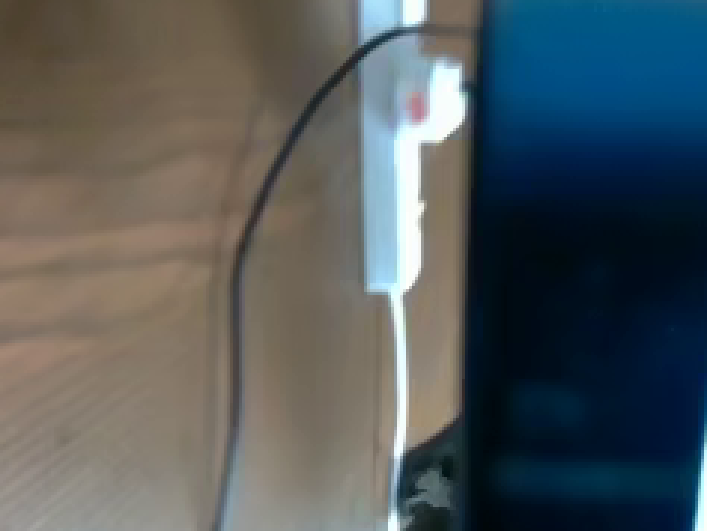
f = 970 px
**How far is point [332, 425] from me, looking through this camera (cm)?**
58.3

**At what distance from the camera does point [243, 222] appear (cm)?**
44.6

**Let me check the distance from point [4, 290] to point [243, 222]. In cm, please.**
16.4

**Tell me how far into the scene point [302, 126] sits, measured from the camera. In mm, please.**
512

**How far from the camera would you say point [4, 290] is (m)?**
0.292

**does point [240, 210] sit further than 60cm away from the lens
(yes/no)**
No

